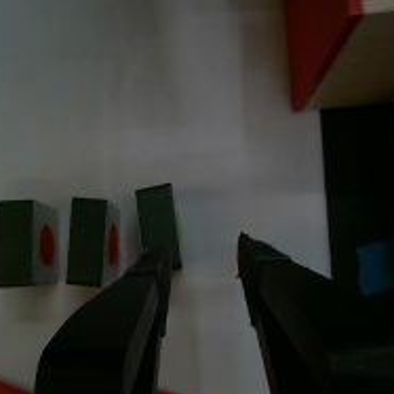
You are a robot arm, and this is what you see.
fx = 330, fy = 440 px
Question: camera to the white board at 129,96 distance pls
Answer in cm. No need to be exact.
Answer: About 23 cm from the camera.

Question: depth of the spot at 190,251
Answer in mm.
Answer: That's 221 mm.

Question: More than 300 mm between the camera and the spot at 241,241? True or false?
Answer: False.

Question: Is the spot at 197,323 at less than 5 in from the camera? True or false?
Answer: False.

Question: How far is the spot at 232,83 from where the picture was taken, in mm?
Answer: Around 237 mm.

